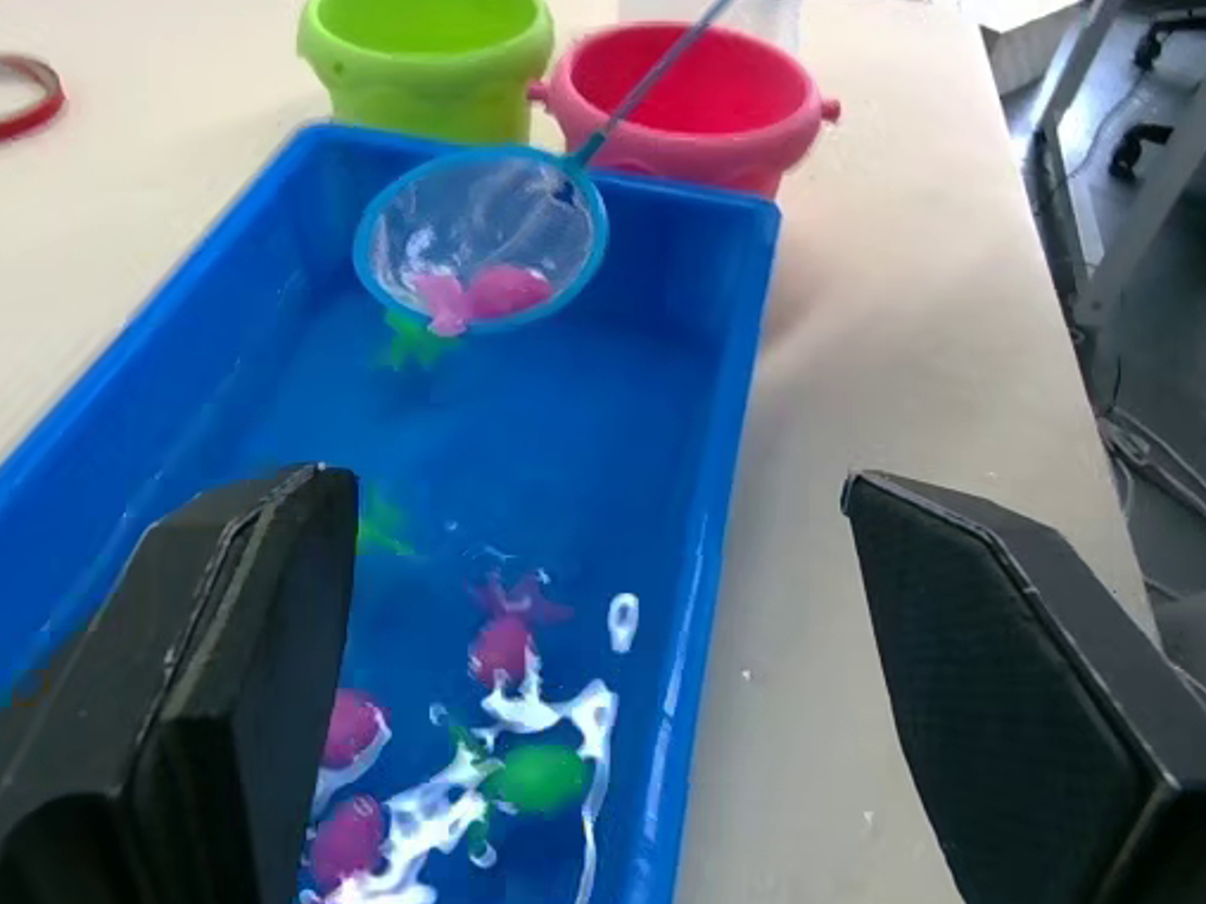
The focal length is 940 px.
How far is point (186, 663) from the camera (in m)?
0.060
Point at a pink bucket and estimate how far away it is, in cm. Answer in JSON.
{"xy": [701, 143], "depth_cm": 36.0}
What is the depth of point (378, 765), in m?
0.257
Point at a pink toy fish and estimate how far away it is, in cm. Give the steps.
Location: (347, 845)
Edge pixels: (331, 814), (362, 870)
Span in the image = √((362 - 331)² + (870 - 814)²) = 64 px
Physical span ≈ 1.6 cm
Depth = focal length × physical span / span in the image = 940 × 1.6 / 64 = 23.5 cm
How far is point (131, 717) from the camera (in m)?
0.056
